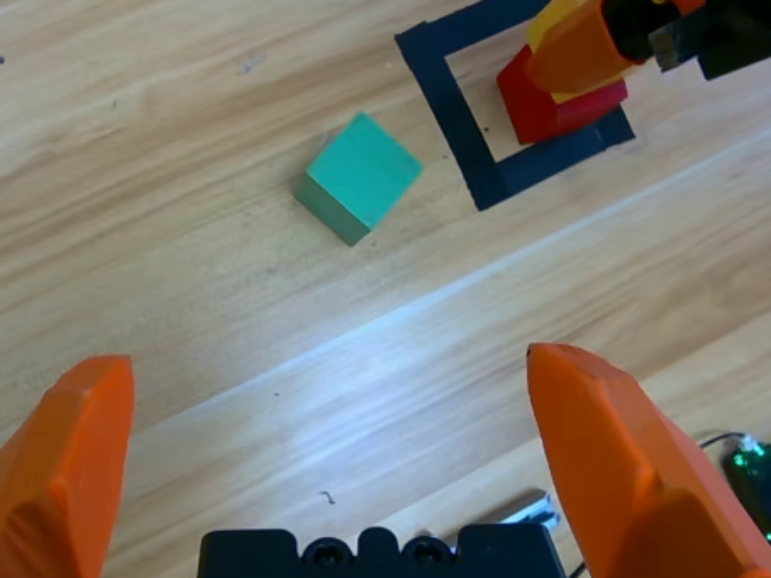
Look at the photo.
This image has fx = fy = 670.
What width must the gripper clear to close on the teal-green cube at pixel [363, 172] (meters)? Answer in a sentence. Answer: The width across the teal-green cube at pixel [363, 172] works out to 0.050 meters.
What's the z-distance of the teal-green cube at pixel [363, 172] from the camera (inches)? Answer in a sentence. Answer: Relative to the camera, the teal-green cube at pixel [363, 172] sits at a depth of 11.8 inches.
